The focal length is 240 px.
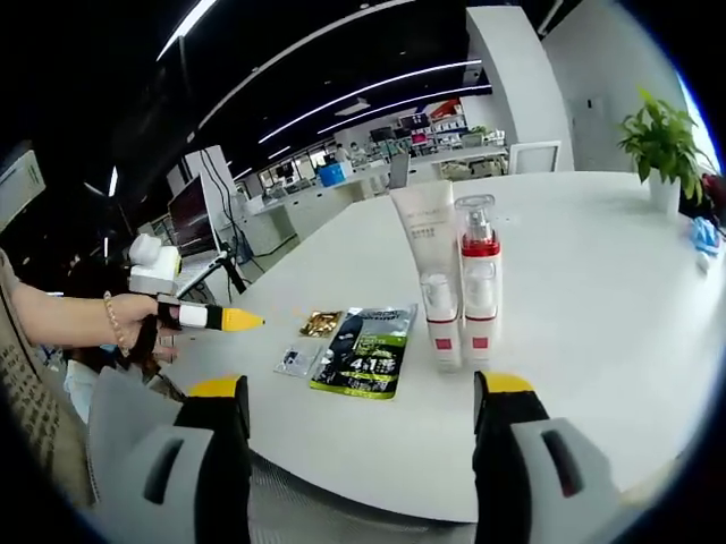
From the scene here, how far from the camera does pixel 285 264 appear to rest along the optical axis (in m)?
0.739

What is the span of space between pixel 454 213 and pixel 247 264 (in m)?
3.932

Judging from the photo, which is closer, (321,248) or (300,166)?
(321,248)

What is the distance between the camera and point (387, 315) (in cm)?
35.4

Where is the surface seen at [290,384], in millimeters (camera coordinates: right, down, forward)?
(-94, 154, 290)

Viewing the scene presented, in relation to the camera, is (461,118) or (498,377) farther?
(461,118)

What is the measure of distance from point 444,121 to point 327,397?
21.403 feet

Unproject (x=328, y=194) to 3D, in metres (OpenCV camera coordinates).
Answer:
(-0.377, -0.930, 2.731)

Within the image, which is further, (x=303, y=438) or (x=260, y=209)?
(x=260, y=209)

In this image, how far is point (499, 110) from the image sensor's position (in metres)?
1.971

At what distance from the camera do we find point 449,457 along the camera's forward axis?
14.9 centimetres

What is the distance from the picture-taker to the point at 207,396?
76 mm

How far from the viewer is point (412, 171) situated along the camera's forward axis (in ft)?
7.146

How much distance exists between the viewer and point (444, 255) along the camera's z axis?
223 mm

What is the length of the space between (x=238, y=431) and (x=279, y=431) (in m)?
0.209

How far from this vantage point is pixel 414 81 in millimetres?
4278

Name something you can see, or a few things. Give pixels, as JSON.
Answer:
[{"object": "red ring", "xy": [480, 247]}]

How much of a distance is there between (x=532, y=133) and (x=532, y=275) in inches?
98.81
